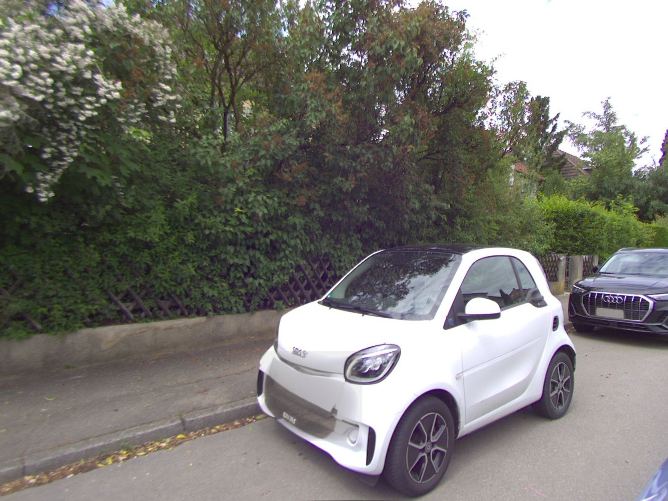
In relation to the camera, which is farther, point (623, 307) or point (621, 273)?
point (621, 273)

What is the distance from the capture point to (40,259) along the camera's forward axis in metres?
4.42

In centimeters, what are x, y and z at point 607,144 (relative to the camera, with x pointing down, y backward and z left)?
(-680, -2661, -1818)

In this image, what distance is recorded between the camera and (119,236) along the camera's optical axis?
188 inches

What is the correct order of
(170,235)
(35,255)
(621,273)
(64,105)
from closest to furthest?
(64,105) < (35,255) < (170,235) < (621,273)

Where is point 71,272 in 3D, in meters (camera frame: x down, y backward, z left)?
(0.23, -4.59, 2.80)

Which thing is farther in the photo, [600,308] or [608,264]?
[608,264]

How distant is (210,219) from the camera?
5.28 meters

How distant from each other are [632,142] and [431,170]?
24.3 metres

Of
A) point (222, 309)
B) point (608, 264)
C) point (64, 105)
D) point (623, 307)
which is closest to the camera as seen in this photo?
point (64, 105)

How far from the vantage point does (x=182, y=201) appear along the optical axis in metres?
4.99

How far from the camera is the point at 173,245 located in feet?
17.3

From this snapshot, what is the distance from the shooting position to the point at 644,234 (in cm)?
1607

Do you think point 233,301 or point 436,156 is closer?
point 233,301

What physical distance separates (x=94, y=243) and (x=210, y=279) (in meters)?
2.20

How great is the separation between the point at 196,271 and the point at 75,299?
131 cm

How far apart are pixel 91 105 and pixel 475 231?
7933 millimetres

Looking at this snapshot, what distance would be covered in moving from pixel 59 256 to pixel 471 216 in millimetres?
7602

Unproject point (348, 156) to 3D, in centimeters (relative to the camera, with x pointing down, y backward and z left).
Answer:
(-140, -636, -23)

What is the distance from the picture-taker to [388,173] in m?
6.96

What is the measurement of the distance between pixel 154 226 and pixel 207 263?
0.80 m

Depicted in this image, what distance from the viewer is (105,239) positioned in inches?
191

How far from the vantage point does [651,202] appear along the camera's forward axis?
24.8 meters
